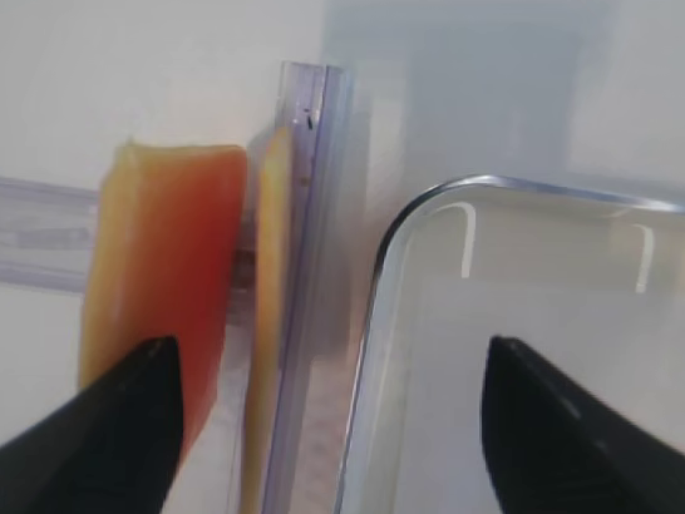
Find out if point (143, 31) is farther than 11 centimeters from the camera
yep
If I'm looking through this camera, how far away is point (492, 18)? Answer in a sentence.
Point (492, 18) sits 18.8 centimeters from the camera.
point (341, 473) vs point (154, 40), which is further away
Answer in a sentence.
Between point (341, 473) and point (154, 40), the one lying at greater depth is point (341, 473).
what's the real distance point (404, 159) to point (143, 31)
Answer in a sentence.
Point (143, 31) lies at a distance from point (404, 159) of about 9.2 centimeters.
